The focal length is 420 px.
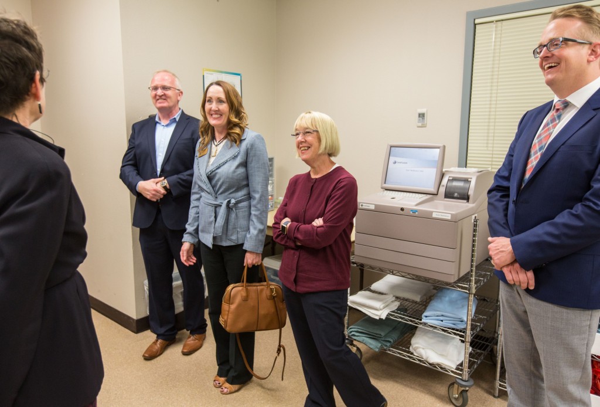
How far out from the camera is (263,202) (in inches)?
81.4

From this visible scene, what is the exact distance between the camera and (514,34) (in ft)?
8.00

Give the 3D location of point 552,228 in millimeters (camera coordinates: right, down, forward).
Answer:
(809, 80, 1334)

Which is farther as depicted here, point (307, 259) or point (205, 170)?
point (205, 170)

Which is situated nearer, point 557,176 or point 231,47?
point 557,176

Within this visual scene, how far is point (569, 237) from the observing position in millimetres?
1306

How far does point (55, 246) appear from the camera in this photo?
2.94ft

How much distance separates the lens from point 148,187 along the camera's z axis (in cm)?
244

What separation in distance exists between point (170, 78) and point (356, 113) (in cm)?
138

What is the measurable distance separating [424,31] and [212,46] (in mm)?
1559

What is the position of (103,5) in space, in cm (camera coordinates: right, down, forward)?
(-125, -126, 265)

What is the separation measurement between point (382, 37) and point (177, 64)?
1470 millimetres

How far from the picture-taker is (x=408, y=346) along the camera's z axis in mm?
2564

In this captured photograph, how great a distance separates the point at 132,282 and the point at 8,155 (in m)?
2.19

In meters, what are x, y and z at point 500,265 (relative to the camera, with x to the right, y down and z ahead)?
(0.72, 0.22, 1.49)

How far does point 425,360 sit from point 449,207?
2.77 feet

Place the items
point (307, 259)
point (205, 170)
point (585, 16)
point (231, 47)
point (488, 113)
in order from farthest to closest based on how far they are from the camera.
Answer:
point (231, 47), point (488, 113), point (205, 170), point (307, 259), point (585, 16)

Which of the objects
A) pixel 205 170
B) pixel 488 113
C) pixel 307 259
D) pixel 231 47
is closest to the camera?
pixel 307 259

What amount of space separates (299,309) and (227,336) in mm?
610

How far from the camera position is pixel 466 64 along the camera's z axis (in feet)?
8.52

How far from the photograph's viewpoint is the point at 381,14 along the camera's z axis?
2957mm

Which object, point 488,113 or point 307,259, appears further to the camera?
point 488,113

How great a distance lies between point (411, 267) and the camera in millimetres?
2084
